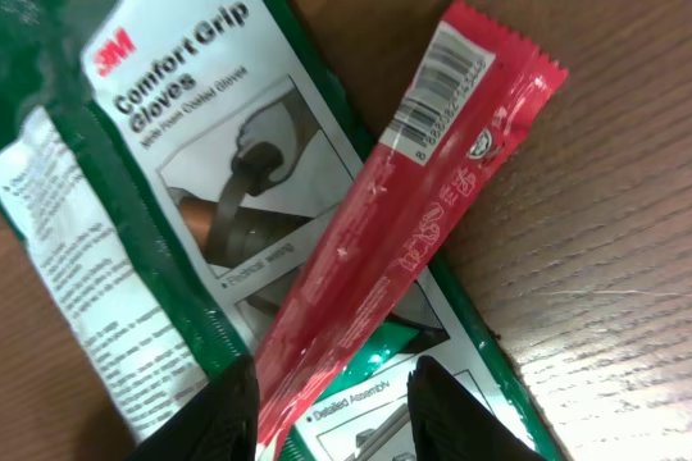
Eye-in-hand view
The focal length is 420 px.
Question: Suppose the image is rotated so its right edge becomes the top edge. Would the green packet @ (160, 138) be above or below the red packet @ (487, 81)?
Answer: below

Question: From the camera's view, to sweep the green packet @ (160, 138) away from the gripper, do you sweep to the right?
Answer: no

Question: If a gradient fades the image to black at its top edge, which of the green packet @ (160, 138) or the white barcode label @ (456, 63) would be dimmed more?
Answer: the white barcode label

